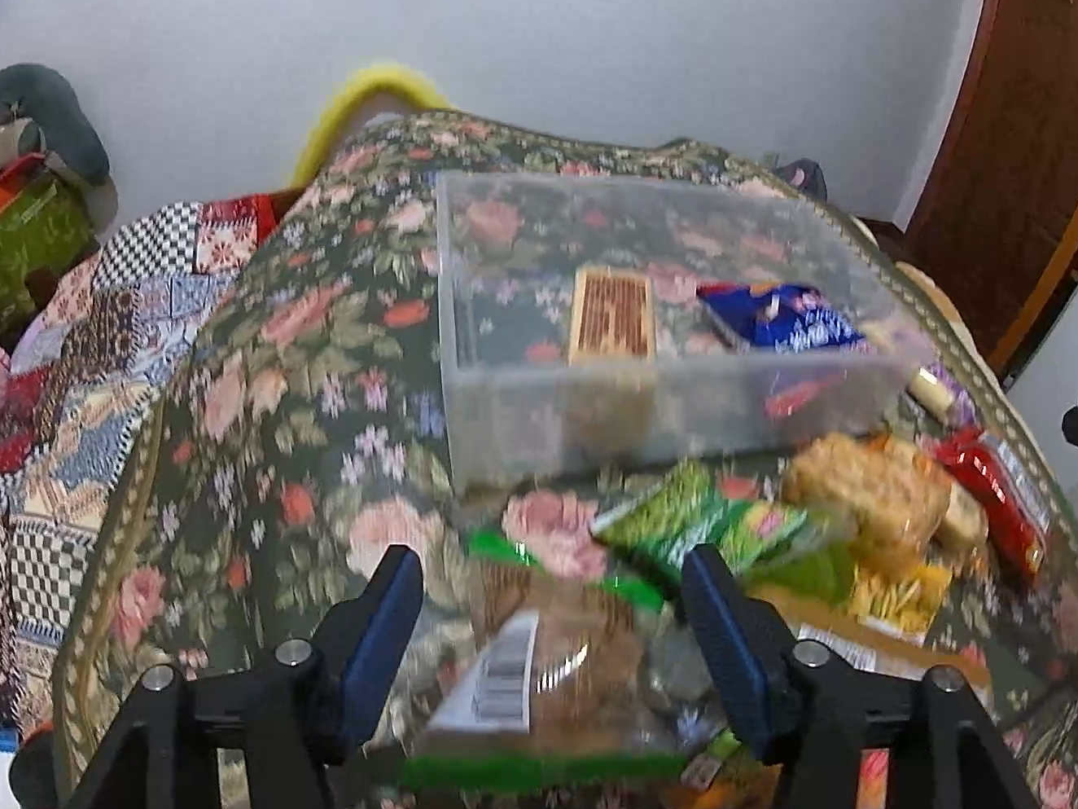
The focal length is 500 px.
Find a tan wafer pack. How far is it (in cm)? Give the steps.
Position in the image: (612, 314)
Endpoints: (572, 316), (654, 312)
Span in pixels = √((654 − 572)² + (316 − 312)²) = 82 px
Real span ≈ 3.7 cm
Distance = focal length × real span / span in pixels = 500 × 3.7 / 82 = 22.6 cm
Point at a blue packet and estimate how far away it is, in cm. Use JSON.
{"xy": [777, 314], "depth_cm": 25.5}
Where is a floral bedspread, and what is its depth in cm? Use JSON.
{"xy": [293, 420], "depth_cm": 22.7}
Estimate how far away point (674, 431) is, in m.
0.217
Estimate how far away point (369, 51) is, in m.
0.954
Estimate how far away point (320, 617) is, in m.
0.170
